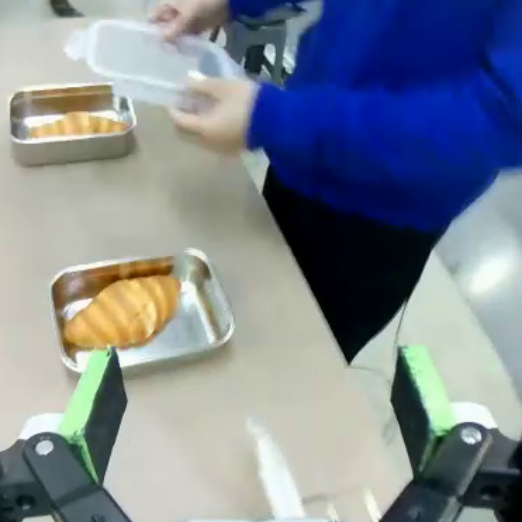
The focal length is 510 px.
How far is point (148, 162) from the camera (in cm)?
74.9
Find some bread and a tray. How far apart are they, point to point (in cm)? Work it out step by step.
Bread: at (128, 314), depth ≈ 53.3 cm
Tray: at (41, 104), depth ≈ 76.0 cm
Gap across the image ≈ 33.0 cm
Depth gap = 76.0 − 53.3 = 22.7 cm
Straight-line distance = √(gap across the image² + depth gap²) = √(33.0² + 22.7²) = 40.1 cm
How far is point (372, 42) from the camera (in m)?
0.51
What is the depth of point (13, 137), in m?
0.67
